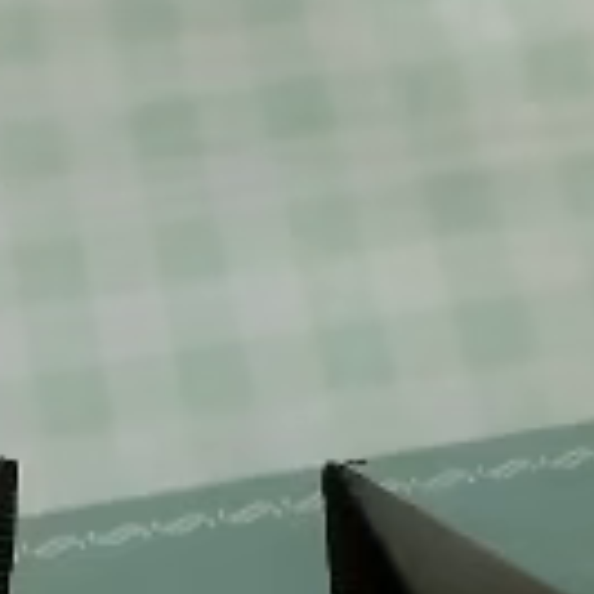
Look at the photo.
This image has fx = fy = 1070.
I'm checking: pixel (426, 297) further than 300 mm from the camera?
Yes

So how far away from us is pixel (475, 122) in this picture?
640 mm

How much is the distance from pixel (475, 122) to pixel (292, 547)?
267 mm

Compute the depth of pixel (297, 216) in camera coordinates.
611 mm

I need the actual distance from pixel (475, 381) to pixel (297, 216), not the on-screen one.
134 mm

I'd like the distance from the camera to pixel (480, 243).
615 mm

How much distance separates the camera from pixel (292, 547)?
552 mm

